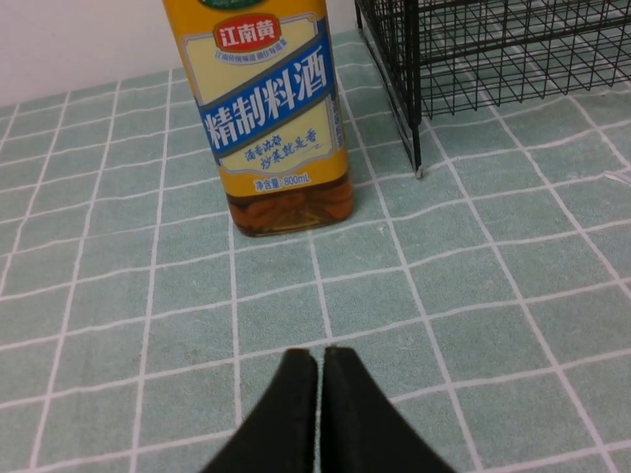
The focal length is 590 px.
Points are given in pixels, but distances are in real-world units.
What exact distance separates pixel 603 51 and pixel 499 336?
1.002ft

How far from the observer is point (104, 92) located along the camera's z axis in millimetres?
551

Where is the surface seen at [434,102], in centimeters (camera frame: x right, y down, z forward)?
(8.8, -9.9, 44.2)

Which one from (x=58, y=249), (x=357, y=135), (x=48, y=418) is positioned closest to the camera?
(x=48, y=418)

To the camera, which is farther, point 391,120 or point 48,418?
point 391,120

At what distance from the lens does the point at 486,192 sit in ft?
1.177

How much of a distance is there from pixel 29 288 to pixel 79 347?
0.069 meters

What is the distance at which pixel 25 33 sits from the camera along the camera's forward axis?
52.2 cm

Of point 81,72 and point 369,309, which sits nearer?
point 369,309

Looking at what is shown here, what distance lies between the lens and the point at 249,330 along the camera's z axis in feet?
0.995

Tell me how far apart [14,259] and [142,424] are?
0.172 metres

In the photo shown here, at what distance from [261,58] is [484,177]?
16.3cm

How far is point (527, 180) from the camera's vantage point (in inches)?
14.25

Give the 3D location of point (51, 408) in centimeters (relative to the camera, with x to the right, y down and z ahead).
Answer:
(-12.7, 8.3, 28.3)

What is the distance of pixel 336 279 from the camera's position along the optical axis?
12.71 inches

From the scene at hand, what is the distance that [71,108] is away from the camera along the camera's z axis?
1.753ft

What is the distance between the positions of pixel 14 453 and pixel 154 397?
0.065 metres

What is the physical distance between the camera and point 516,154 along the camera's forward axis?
1.259 feet

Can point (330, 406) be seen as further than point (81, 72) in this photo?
No

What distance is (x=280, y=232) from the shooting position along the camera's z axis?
1.173ft

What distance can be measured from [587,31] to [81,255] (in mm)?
409

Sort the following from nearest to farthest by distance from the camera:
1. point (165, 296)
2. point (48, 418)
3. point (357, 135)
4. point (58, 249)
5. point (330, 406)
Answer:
point (330, 406) → point (48, 418) → point (165, 296) → point (58, 249) → point (357, 135)

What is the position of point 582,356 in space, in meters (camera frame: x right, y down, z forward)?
(0.118, 0.053, 0.265)
